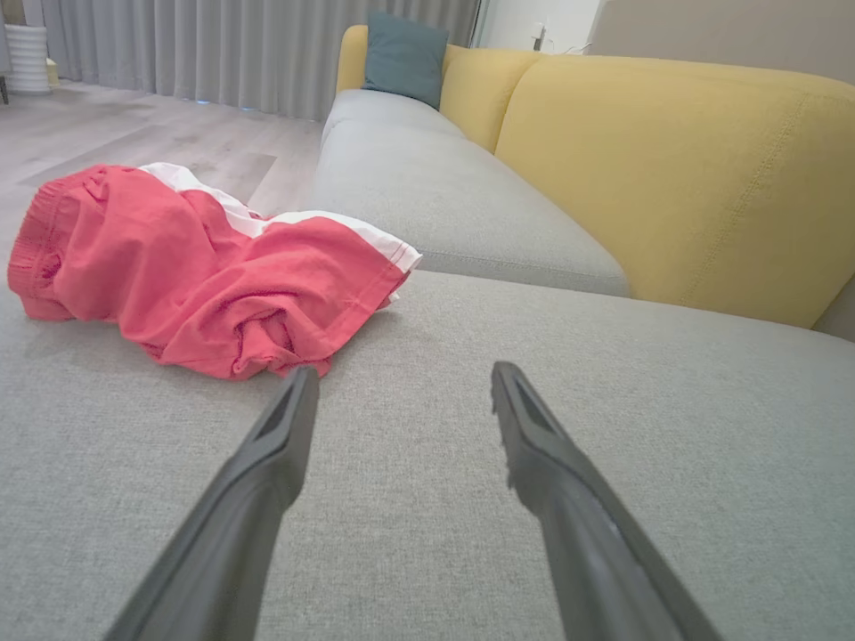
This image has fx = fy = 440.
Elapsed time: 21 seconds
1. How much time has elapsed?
21 seconds have elapsed.
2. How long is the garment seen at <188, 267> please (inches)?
9.1
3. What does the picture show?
A gripper faces a crumpled red and white garment lying on a grey sofa with a yellow backrest, with grey curtains in the background.
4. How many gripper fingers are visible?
Two gripper fingers.
